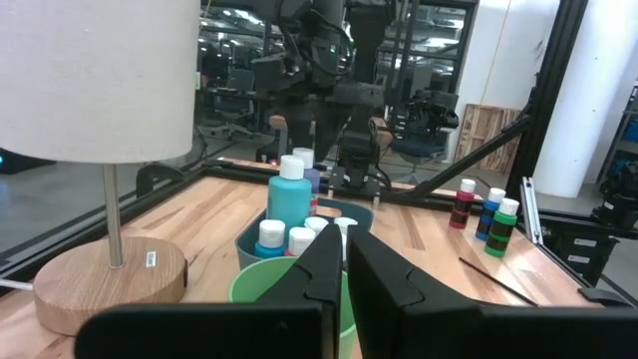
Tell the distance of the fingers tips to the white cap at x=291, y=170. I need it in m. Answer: About 0.261 m
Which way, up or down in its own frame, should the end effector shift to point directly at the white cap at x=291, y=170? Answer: Down
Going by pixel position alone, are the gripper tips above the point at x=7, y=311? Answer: Yes
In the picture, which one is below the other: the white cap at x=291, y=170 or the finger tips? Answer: The finger tips
